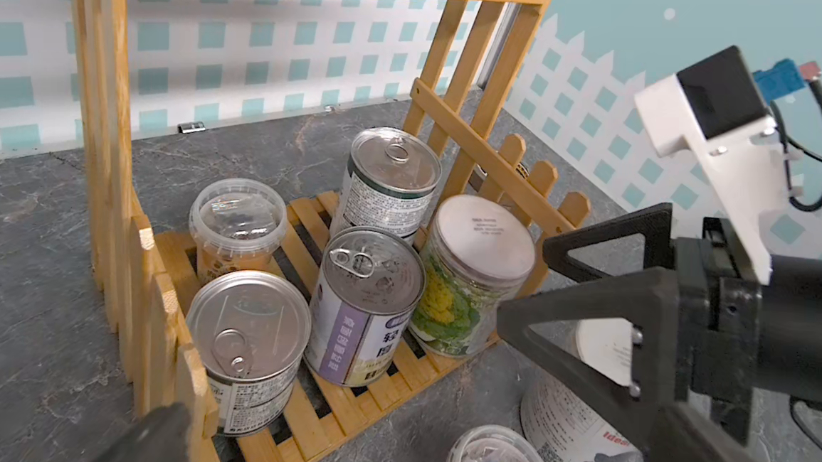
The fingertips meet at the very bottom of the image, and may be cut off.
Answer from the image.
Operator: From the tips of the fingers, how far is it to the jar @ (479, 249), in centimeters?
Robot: 27.2
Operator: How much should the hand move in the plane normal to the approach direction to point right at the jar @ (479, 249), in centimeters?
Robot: 5.1 to the right, 12.8 down
